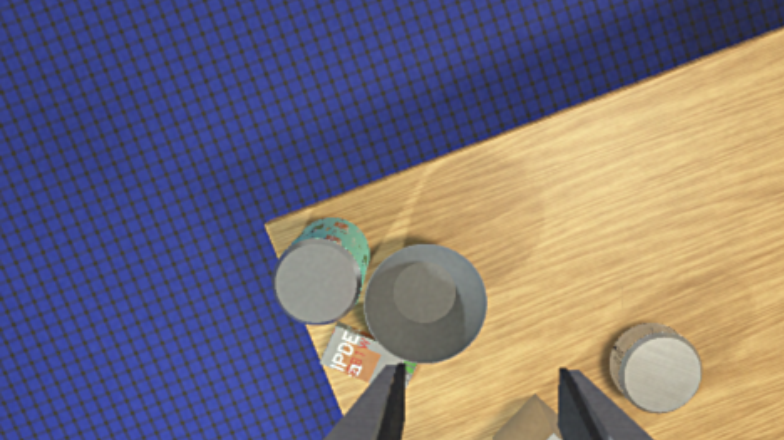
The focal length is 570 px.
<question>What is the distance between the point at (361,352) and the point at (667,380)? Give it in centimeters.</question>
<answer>30.6 centimetres.</answer>
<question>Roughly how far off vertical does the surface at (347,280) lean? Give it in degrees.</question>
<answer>88°.</answer>
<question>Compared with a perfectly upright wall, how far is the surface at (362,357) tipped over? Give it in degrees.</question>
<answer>90°.</answer>
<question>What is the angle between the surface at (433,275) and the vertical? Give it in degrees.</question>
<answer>89°.</answer>
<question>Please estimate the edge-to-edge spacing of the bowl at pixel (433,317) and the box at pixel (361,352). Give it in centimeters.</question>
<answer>1.8 centimetres.</answer>
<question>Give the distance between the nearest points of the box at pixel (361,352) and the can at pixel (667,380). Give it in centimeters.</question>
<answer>19.8 centimetres.</answer>
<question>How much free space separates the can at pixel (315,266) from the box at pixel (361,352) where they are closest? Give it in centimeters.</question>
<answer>3.4 centimetres.</answer>
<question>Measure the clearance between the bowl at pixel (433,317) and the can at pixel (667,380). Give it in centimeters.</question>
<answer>14.7 centimetres.</answer>
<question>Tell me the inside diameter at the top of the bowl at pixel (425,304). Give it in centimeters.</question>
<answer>11.5 centimetres.</answer>
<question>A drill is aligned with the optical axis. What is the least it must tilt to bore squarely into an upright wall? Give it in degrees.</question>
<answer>80°.</answer>
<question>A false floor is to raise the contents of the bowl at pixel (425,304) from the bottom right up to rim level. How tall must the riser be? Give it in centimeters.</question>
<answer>3.8 centimetres.</answer>
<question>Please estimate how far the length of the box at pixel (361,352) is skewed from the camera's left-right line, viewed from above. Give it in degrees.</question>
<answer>23°.</answer>
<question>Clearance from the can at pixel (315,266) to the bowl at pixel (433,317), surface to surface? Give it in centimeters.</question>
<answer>0.5 centimetres.</answer>
